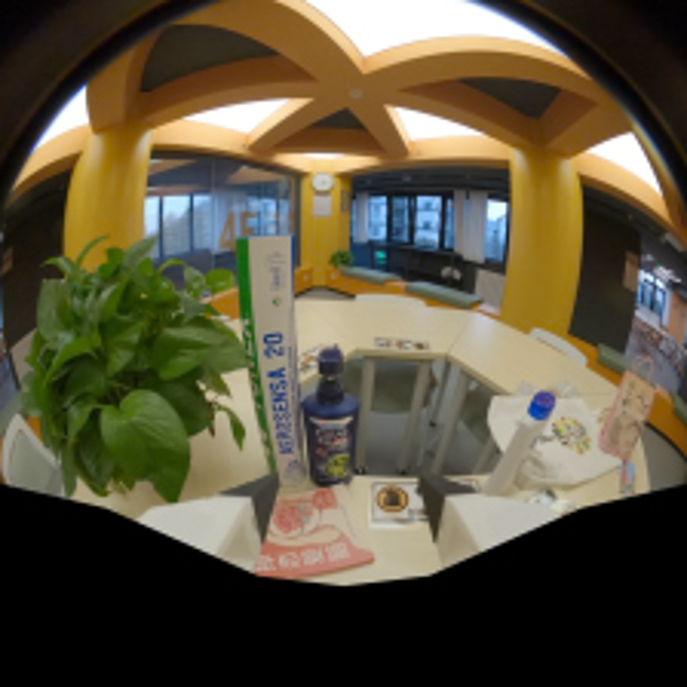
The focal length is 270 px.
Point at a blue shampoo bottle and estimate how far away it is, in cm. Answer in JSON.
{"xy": [329, 415], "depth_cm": 34.5}
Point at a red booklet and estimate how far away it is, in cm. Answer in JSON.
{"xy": [311, 532], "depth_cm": 31.8}
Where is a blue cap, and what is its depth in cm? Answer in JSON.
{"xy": [541, 403], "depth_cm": 29.5}
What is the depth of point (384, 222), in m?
5.667
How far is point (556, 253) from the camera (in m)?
1.884
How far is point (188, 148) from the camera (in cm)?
185.0
